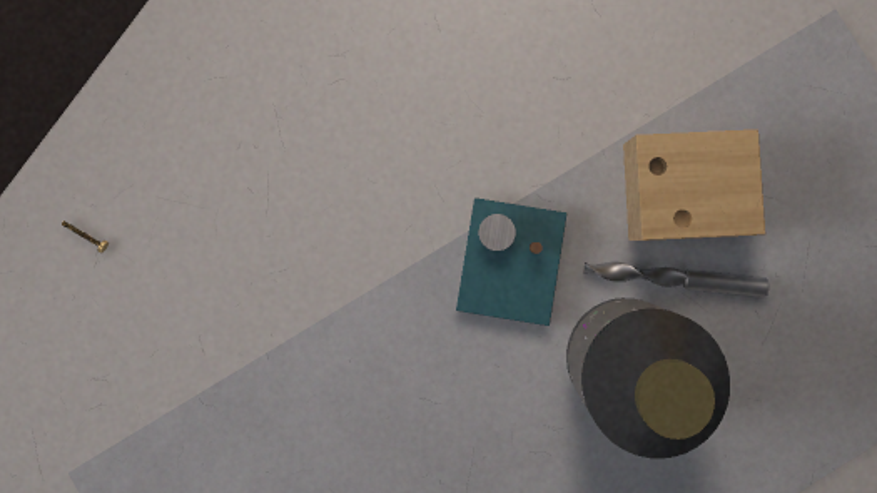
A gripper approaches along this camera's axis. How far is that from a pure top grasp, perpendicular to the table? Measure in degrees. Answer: ~3°
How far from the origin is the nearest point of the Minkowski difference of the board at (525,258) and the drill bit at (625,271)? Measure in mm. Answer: ~14 mm
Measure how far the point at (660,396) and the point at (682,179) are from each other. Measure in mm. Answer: ~148 mm
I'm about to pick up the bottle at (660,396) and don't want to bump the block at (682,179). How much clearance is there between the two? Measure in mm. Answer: ~31 mm
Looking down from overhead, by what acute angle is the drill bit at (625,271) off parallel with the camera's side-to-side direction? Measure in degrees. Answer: ~6°
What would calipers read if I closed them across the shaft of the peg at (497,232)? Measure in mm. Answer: ~19 mm
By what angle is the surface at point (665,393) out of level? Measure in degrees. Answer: ~0°
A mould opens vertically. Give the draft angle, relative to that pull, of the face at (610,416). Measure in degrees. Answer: ~30°
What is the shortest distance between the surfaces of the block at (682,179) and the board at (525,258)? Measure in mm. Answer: ~34 mm
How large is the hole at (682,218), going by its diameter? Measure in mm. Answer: ~9 mm
